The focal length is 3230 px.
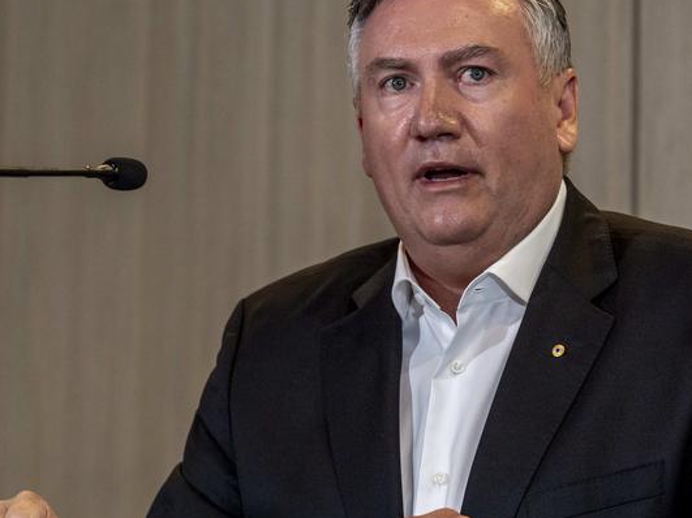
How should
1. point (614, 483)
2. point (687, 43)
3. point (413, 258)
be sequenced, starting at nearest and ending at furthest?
point (614, 483) < point (413, 258) < point (687, 43)

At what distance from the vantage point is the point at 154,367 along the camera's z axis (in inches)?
330

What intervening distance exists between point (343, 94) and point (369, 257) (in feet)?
10.3

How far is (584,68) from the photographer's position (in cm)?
788

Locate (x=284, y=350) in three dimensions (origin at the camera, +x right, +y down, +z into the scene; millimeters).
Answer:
(-93, 140, 4930)

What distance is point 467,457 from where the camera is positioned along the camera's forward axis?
4448mm

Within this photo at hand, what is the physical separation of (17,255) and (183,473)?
3.65 m

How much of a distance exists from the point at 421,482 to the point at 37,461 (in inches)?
157

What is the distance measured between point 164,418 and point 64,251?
1.68 ft

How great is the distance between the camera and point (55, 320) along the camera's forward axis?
8.42m

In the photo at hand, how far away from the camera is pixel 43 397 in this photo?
838cm

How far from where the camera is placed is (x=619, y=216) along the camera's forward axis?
4.91 m

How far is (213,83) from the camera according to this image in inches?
333

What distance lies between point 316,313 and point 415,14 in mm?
532

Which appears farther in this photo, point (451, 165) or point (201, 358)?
point (201, 358)

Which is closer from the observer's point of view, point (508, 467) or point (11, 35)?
point (508, 467)

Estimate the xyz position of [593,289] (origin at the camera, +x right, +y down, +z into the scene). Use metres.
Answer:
(0.35, 0.04, 4.52)

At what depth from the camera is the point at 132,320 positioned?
841cm

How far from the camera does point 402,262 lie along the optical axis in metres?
4.95

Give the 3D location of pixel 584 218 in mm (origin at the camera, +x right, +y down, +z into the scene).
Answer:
(354, -61, 4800)

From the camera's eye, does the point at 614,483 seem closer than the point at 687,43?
Yes

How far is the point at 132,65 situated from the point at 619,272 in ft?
13.5

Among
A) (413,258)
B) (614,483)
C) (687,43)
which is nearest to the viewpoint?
(614,483)
